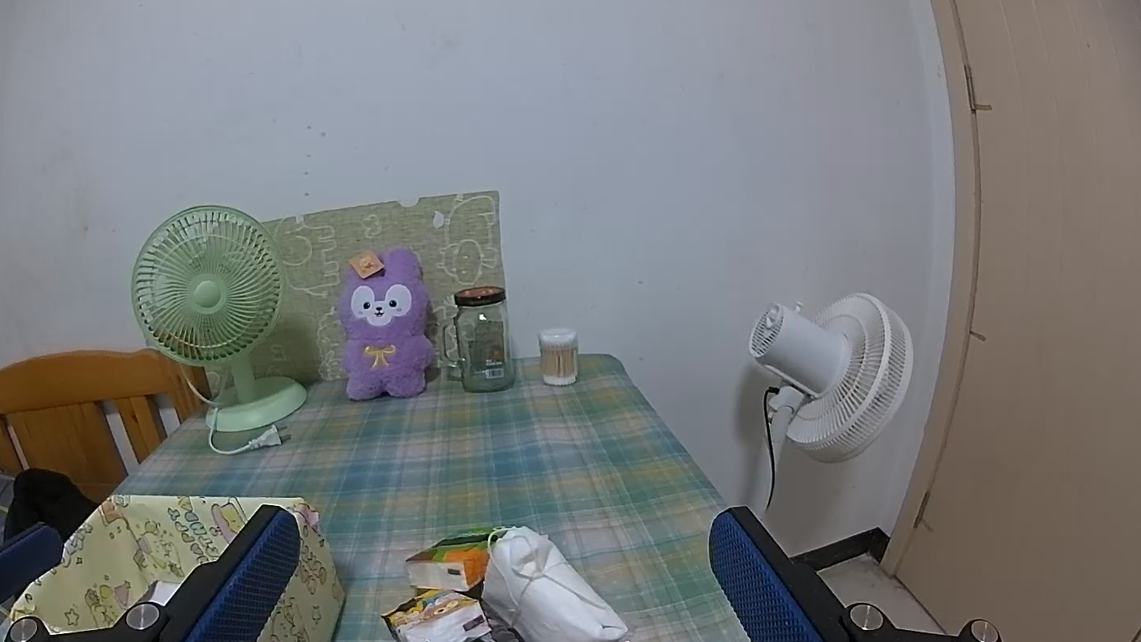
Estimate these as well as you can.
**If this photo were flipped vertically, which side would the purple plush toy be on, right or left?**
left

**If the white drawstring pouch and the white fan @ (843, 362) traded places in a tray, with the white drawstring pouch moving to where the white fan is, which way in the image would the white drawstring pouch move, left or right?**
right

**Which way should I slide the crop box to centre the purple plush toy, right or left?**
left

**If a ripple spread out evenly in all directions from the camera, which object would it pass first, the white fan or the white drawstring pouch?**
the white drawstring pouch

**Which of the image's two halves, left or right, should you print if you want the white fan in the print?**
right

